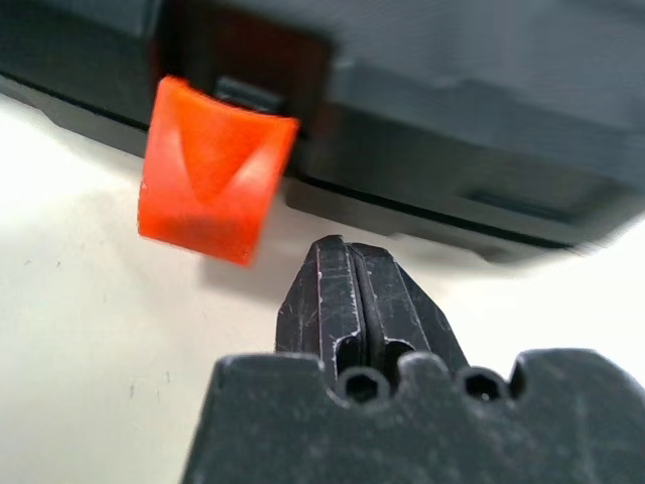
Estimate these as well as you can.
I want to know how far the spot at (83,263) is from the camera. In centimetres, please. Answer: 11.0
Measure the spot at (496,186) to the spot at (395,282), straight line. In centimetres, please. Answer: 3.2
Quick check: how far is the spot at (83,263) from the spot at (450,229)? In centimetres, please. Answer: 9.9
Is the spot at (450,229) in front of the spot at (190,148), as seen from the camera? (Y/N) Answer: N
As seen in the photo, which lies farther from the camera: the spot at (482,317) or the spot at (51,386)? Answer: spot at (482,317)
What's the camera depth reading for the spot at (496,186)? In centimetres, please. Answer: 8.3
